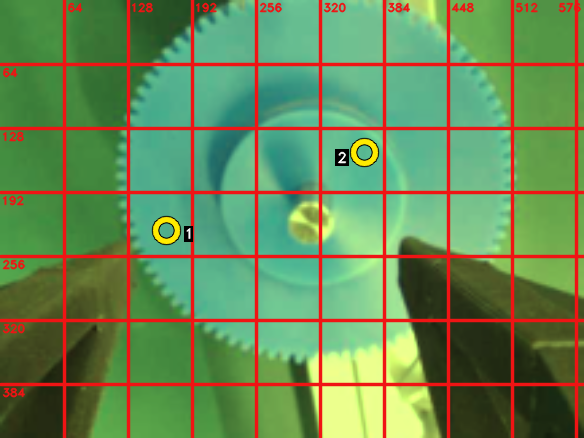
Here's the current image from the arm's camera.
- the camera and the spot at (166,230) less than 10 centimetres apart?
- no
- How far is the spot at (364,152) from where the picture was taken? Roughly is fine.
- Looks like 20 centimetres.
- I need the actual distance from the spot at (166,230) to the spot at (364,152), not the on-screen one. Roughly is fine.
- Around 6 centimetres.
